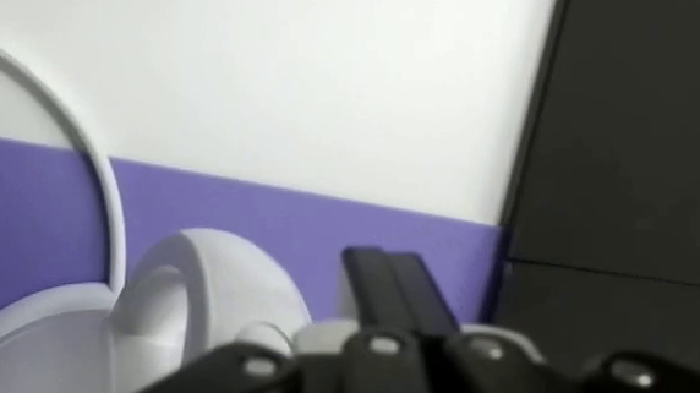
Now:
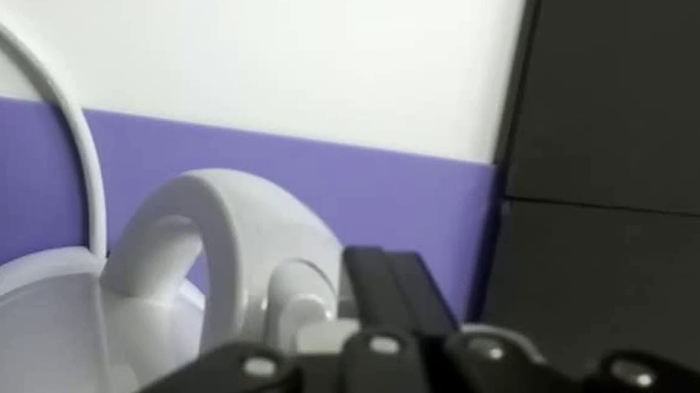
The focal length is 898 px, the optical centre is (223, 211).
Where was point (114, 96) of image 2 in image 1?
[140, 143]
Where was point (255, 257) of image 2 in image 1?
[223, 318]
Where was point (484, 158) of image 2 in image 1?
[489, 219]
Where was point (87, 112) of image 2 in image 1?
[113, 160]
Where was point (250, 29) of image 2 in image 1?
[268, 89]
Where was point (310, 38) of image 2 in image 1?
[325, 98]
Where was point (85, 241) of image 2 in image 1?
[105, 278]
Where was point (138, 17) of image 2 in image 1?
[164, 75]
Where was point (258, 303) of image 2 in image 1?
hidden
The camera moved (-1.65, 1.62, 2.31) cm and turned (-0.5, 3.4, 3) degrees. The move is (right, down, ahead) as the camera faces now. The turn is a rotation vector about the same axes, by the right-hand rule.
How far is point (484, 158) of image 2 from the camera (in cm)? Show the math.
Match in image 1: (489, 219)
Lens distortion: small
With the camera's turn undone = (489, 219) rotated by (0.5, -3.4, -3) degrees = (432, 199)
Disparity in x = 432 - 484 = -52 px
Pixels from centre = 432 - 223 = 209 px
Depth = (focal length * move right - pixels from centre * move ahead) / disparity = (898 * (-1.65) - 209 * 2.31) / (-52) = (-1481.7 - 482.79) / (-52) = -1964.49 / (-52) = 37.8 cm
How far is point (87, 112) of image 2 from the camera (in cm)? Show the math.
Match in image 1: (113, 160)
Lens distortion: small
With the camera's turn undone = (113, 160) rotated by (0.5, -3.4, -3) degrees = (56, 159)
Disparity in y = 159 - 112 = 47 px
Pixels from centre = 159 - 211 = -52 px
Depth = (focal length * move down - pixels from centre * move ahead) / disparity = (898 * 1.62 - (-52) * 2.31) / 47 = (1454.76 - (-120.12)) / 47 = 1574.88 / 47 = 33.5 cm
